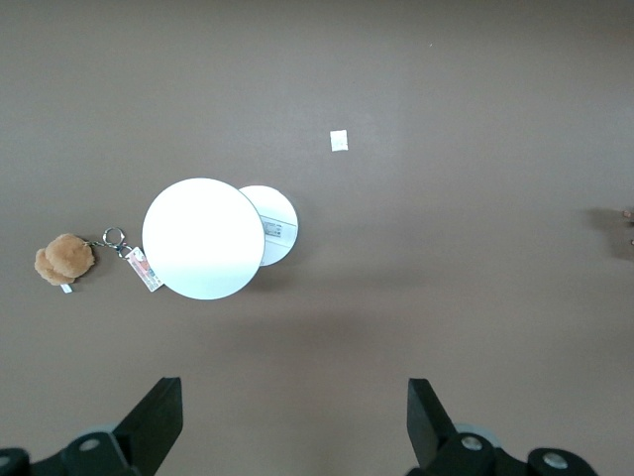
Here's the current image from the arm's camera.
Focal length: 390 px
Question: Which is nearer in depth, the point at 475,122 or the white stand located at 203,239?
Answer: the white stand located at 203,239

Question: What's the range from the camera to the point at 264,100?
Answer: ~56.6cm

Question: Tell me which of the point at 615,189 and the point at 98,461 is more distant from the lens.
Answer: the point at 615,189

